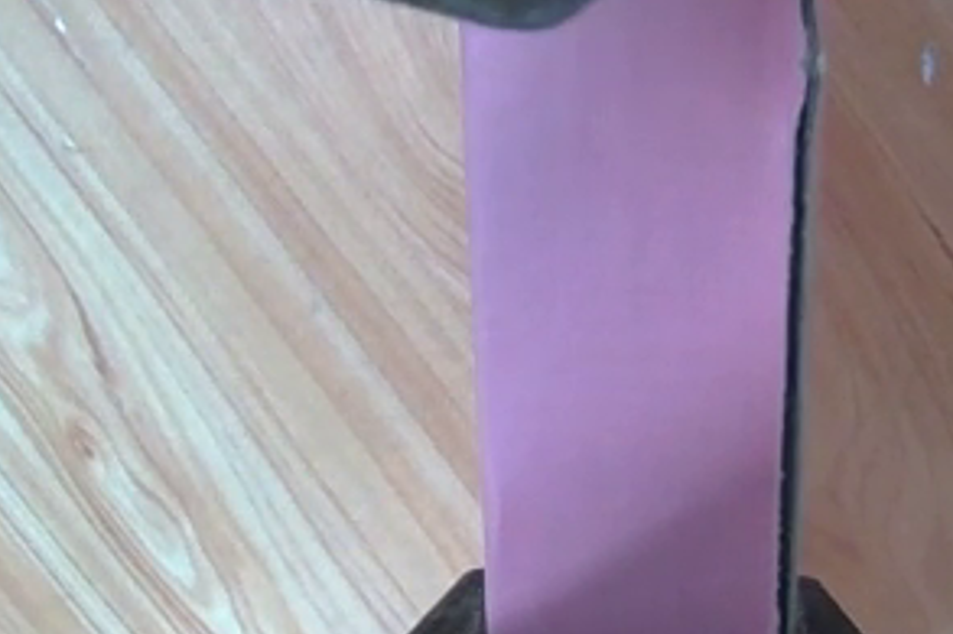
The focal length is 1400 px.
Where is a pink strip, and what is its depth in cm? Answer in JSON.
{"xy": [632, 112], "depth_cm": 9.3}
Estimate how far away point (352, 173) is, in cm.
19.1
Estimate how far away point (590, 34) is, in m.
0.091
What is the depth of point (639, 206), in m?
0.095
